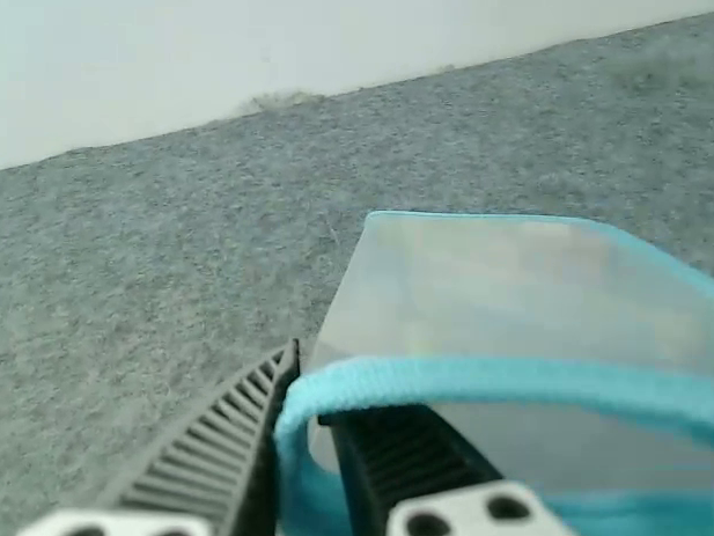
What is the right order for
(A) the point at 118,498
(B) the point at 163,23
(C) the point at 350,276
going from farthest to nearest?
(B) the point at 163,23 > (C) the point at 350,276 > (A) the point at 118,498

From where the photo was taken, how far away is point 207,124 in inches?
14.25

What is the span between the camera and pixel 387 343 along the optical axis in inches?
8.10

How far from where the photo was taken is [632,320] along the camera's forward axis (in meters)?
0.210

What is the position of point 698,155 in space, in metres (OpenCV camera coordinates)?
(0.181, -0.059, 0.277)

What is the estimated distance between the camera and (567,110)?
0.316 m

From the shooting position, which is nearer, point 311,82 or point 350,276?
point 350,276

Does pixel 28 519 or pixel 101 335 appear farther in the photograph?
pixel 101 335

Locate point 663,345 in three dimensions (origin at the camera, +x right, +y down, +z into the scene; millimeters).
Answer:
(116, 29, 199)

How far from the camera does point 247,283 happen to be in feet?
0.846

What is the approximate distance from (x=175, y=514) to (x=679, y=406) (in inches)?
3.85

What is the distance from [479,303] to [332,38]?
0.777 feet

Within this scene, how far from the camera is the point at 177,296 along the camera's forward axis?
0.258 m

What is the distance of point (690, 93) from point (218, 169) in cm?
29.0

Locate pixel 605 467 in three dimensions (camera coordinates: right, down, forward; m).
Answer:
(0.081, 0.065, 0.171)

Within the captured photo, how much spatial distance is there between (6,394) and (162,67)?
0.219 metres

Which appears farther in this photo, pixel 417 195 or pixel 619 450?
pixel 417 195

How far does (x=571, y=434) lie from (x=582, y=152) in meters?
0.171

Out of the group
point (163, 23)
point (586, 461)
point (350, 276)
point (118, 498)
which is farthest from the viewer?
point (163, 23)

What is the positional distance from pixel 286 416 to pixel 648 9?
0.431 m

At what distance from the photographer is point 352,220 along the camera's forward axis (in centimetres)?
27.6

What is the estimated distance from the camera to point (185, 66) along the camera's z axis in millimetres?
347

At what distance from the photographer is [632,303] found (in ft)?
0.708
